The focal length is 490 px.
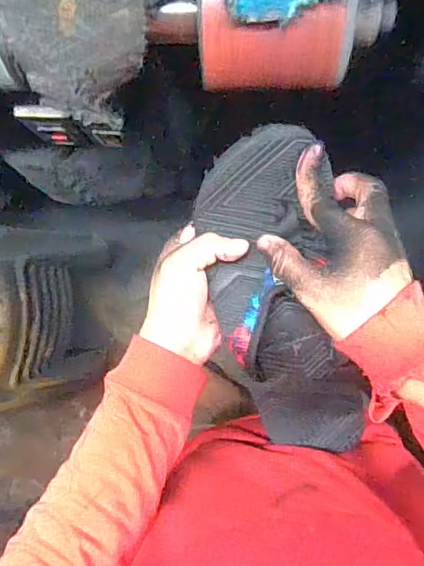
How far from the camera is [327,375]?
0.40 meters

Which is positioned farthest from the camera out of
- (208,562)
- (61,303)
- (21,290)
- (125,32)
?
(61,303)

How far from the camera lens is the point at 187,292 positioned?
37.3cm

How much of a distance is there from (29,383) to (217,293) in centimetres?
56.7

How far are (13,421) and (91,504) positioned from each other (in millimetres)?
546

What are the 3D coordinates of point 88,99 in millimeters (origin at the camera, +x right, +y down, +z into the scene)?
(-92, -137, 372)

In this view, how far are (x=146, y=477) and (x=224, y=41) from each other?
0.31 metres

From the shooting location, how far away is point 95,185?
0.86m

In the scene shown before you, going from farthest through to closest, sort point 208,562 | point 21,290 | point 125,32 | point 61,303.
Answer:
point 61,303 → point 21,290 → point 125,32 → point 208,562

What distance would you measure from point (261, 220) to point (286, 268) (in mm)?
54

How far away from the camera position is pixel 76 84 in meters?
0.36

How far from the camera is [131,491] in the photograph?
0.35 metres

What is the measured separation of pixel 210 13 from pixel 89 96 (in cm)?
10.8

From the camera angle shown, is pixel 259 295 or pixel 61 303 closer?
pixel 259 295

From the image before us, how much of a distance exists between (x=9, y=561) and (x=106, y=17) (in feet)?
1.20

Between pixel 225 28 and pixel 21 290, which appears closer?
pixel 225 28

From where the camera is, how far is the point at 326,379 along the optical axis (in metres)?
0.41

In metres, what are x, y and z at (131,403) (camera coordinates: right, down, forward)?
(-0.059, 0.089, 0.364)

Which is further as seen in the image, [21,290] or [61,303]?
[61,303]

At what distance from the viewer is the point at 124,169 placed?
2.852 ft

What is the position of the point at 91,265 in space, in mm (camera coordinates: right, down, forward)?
(-215, -31, 889)

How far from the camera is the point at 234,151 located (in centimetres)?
35.7

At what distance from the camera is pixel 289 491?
34.8cm
